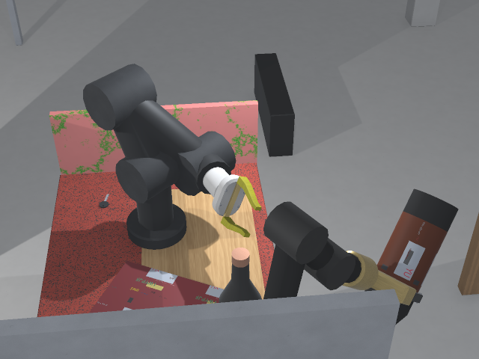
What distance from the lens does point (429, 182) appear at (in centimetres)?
313.2

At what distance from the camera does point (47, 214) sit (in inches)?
116.58

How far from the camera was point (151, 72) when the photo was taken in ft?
12.841

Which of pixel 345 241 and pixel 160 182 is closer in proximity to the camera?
pixel 160 182

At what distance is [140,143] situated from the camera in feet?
4.758

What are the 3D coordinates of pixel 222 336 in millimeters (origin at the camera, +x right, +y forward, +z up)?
(-17, 691, -158)

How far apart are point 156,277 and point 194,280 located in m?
0.083

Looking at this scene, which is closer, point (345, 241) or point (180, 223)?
point (180, 223)

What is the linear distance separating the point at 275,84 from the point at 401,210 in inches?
34.76

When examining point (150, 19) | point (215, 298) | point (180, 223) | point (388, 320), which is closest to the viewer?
point (388, 320)

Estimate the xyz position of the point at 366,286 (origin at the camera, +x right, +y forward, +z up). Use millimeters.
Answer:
(179, 973, -152)

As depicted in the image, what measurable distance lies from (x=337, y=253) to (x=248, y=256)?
28.2 centimetres

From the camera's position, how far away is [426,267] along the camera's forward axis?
1.069 m

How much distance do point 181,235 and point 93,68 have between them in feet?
8.487

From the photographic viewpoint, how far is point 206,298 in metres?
1.425

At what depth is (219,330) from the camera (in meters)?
0.684

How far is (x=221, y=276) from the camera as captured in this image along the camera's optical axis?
1.507 metres

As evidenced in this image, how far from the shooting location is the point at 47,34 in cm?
429.3

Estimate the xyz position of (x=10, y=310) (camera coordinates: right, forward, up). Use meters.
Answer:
(-0.848, 2.542, -0.483)

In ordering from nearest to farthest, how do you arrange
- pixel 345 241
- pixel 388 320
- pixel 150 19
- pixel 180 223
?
pixel 388 320
pixel 180 223
pixel 345 241
pixel 150 19

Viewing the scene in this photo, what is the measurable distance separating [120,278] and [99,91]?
15.68 inches

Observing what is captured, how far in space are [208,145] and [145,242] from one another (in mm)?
268

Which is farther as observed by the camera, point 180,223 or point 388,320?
point 180,223
